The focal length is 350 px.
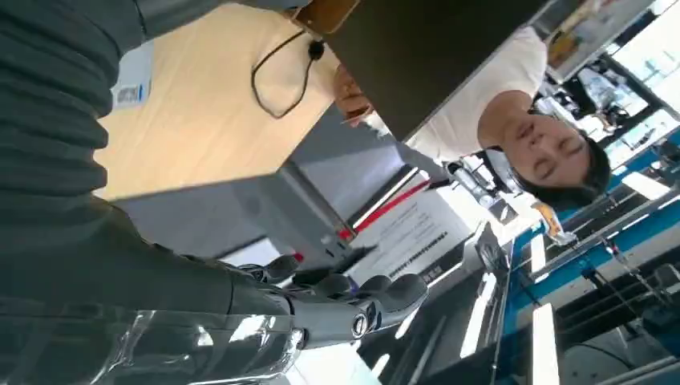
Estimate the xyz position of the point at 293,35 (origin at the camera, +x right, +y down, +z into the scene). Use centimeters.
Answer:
(-6.1, -20.6, 44.7)

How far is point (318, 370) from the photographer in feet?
11.808

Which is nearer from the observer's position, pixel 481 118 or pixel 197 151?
pixel 197 151

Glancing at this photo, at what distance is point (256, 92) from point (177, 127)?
12.5 centimetres

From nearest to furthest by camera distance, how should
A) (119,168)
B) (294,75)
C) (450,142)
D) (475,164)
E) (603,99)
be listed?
(119,168), (294,75), (450,142), (475,164), (603,99)

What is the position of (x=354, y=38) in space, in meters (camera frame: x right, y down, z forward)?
(0.014, -0.164, 0.363)

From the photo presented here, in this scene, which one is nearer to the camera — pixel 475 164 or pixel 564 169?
pixel 564 169

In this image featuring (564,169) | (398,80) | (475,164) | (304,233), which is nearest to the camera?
(398,80)

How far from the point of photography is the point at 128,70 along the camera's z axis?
0.314 m

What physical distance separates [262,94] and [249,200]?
120.3 cm

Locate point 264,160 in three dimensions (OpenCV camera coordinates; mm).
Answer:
(-162, -75, 737)

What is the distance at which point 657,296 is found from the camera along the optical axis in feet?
5.965

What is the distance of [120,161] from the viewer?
441 mm

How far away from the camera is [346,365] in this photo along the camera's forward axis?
3865 millimetres

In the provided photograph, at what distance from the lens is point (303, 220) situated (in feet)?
5.358

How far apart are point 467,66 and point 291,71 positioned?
0.336 metres

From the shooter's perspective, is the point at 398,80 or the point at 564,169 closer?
the point at 398,80

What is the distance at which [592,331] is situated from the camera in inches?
120.67

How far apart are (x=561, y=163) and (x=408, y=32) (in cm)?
57.4

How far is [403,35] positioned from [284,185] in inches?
56.81

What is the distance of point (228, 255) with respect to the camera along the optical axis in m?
3.718

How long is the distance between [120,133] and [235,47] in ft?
0.557

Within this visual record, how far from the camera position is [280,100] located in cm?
59.4
